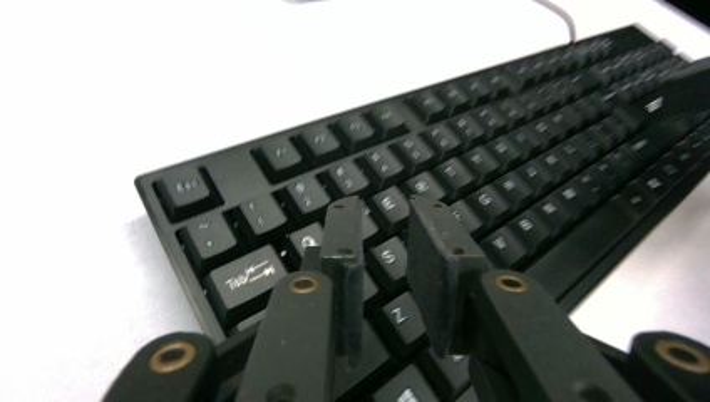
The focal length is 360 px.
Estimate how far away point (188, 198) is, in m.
0.127
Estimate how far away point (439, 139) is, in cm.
17.4
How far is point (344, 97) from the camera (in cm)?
21.1
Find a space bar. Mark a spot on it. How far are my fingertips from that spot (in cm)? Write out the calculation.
Where the fingertips would meet: at (385, 225), depth: about 11.4 cm
Space bar: at (573, 257), depth: about 15.7 cm
Ahead = object depth - fingertip depth = 15.7 - 11.4 = 4.3 cm
Right of the fingertips: about 8.5 cm
Down from the fingertips: about 1.7 cm
Straight-line distance = sqrt(ahead^2 + right^2 + down^2) = sqrt(4.3^2 + 8.5^2 + 1.7^2) = 9.7 cm
